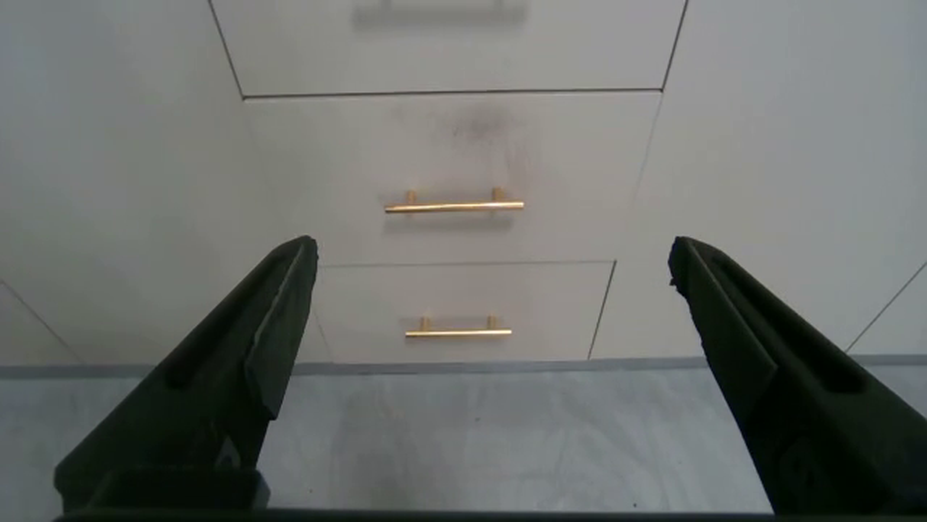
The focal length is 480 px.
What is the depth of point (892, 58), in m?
0.399
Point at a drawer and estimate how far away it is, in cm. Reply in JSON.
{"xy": [323, 45], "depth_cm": 38.2}
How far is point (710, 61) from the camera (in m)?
0.396
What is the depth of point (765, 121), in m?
0.436
